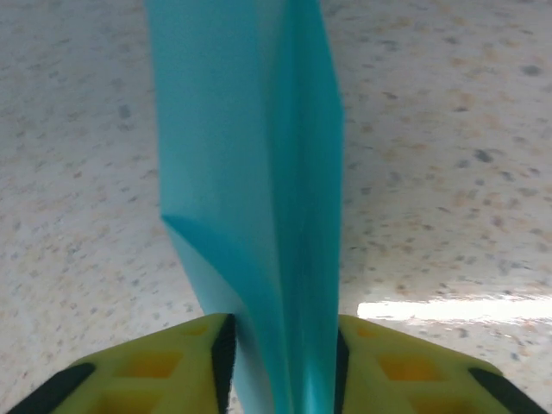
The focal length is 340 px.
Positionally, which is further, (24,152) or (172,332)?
(24,152)

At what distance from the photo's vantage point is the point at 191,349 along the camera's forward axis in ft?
0.227

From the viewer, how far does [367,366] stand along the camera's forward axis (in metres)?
0.063

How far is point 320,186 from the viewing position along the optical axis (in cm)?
11.6

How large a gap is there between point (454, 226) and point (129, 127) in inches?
5.20

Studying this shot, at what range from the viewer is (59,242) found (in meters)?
0.169

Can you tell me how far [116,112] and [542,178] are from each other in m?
0.158

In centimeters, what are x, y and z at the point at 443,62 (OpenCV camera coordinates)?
(5.2, -4.4, 10.2)

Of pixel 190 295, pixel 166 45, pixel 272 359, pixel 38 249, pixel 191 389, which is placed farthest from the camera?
pixel 38 249

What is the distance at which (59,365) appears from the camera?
0.617 feet

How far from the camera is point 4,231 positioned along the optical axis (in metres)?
0.181

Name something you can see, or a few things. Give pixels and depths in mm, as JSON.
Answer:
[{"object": "folded cyan paper", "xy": [251, 172], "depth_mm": 120}]

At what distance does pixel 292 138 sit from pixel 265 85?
2.0 cm

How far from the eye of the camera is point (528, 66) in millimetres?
96

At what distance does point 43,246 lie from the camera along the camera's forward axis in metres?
0.173

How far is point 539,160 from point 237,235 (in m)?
0.100

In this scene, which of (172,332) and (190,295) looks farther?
(190,295)

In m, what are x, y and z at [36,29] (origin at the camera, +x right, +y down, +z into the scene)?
(-0.107, -0.079, 0.148)
